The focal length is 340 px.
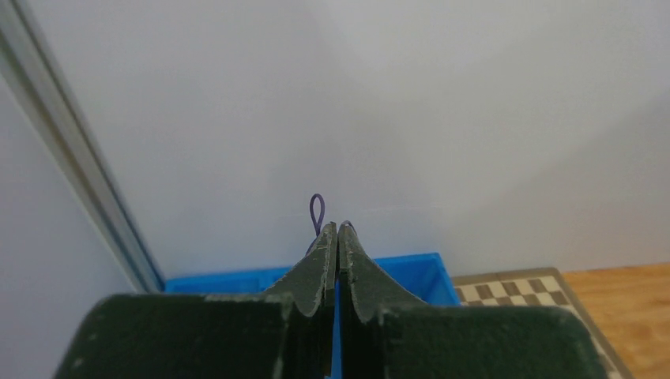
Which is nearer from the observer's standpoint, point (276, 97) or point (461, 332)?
point (461, 332)

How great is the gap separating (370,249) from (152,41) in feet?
1.37

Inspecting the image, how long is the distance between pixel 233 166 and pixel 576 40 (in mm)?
416

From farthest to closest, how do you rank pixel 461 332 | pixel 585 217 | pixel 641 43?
pixel 585 217 > pixel 641 43 > pixel 461 332

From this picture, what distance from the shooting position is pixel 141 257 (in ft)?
1.58

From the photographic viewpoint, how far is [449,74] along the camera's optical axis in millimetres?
378

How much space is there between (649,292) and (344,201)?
72.5 centimetres

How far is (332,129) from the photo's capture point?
1.325ft

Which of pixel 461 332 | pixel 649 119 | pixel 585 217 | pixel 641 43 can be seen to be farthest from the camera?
pixel 585 217

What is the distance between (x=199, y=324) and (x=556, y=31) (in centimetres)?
45.0

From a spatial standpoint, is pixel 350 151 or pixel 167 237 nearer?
pixel 350 151

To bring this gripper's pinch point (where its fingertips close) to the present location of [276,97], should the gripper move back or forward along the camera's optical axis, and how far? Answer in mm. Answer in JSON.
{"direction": "forward", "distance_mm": 215}

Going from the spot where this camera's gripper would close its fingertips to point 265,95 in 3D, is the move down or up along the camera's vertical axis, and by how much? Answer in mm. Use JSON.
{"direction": "up", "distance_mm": 120}

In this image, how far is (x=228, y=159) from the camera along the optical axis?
0.41m

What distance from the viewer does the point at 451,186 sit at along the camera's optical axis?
1.648ft

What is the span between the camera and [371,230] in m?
0.54

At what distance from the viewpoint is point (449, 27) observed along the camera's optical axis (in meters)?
0.34

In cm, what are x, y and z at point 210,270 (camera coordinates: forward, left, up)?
(54.8, 21.0, -12.5)

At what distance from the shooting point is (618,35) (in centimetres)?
37.6

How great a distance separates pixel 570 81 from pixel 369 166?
26.4 centimetres

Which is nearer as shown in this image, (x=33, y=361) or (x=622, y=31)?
(x=33, y=361)

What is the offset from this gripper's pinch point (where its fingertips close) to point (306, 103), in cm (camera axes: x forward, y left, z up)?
(22.5, 3.6, 11.5)

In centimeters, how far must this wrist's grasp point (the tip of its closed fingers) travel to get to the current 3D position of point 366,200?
34.7

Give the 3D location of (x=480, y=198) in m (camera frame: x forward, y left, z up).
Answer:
(0.530, -0.217, -0.009)

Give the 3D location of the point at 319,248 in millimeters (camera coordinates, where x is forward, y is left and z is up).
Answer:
(111, 7, -18)

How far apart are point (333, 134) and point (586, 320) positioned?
612mm

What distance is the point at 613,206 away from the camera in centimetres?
60.1
